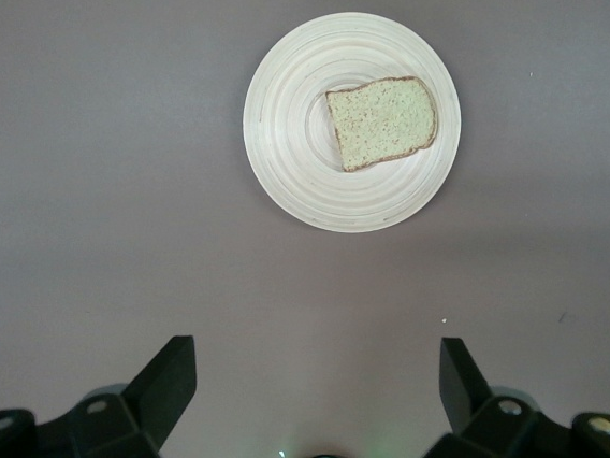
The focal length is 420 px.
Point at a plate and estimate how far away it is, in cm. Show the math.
Location: (346, 49)
Edge pixels: (352, 13), (352, 231)
Size in the image = 231 - 13 = 218 px
Physical size ≈ 29.9 cm
Distance from the camera = focal length · physical size / size in the image = 420 · 29.9 / 218 = 57.6 cm
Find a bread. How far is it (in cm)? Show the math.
Location: (385, 118)
Edge pixels: (335, 132), (435, 108)
Size in the image = √((435 - 335)² + (132 - 108)²) = 103 px
Physical size ≈ 14.2 cm
Distance from the camera = focal length · physical size / size in the image = 420 · 14.2 / 103 = 57.9 cm
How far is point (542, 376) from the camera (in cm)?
67.3
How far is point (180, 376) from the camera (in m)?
0.139
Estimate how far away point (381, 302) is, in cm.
65.9
